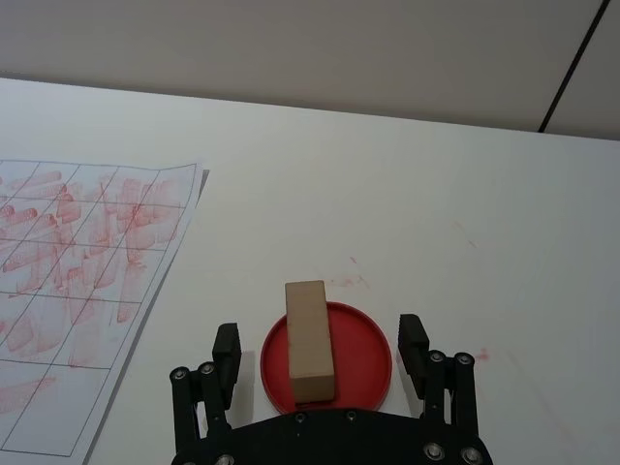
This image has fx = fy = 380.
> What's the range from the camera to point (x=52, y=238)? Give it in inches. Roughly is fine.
10
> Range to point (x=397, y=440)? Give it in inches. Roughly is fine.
4
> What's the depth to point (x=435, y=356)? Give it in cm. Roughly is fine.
15
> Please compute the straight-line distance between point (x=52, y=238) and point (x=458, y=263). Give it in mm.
266
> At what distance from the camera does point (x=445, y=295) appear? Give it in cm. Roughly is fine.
22
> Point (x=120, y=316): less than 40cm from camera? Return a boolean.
True
